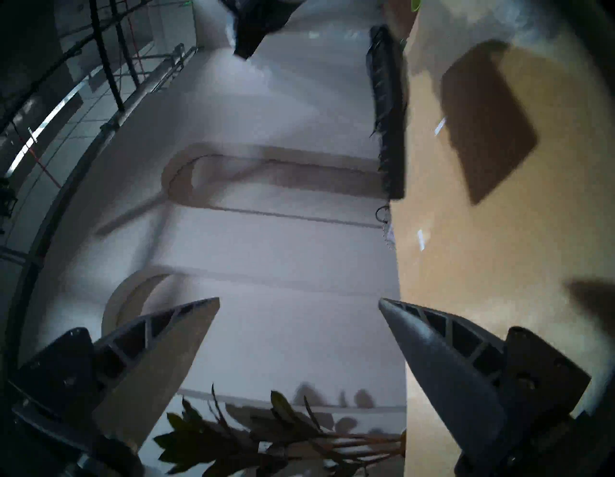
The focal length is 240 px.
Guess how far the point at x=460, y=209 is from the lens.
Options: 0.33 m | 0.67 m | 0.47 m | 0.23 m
0.33 m
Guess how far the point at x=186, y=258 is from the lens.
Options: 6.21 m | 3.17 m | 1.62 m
1.62 m
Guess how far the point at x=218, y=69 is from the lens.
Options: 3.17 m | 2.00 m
3.17 m
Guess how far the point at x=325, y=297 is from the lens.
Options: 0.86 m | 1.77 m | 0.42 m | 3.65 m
1.77 m
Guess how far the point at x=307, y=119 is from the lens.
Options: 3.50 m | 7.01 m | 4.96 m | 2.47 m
2.47 m
